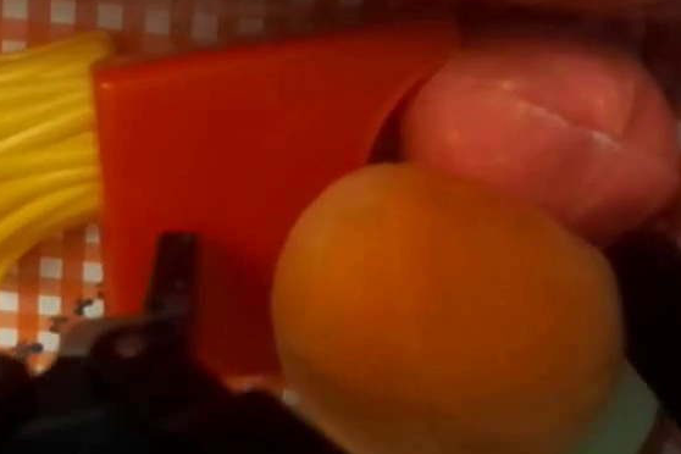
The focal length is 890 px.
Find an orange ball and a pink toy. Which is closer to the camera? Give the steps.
Orange ball: pixel (447, 316), depth ≈ 13.3 cm
Pink toy: pixel (543, 127), depth ≈ 15.5 cm
Comparison: 13.3 < 15.5
Closer: orange ball
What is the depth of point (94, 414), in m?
0.113
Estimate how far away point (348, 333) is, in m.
0.139
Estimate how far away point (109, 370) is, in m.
0.114
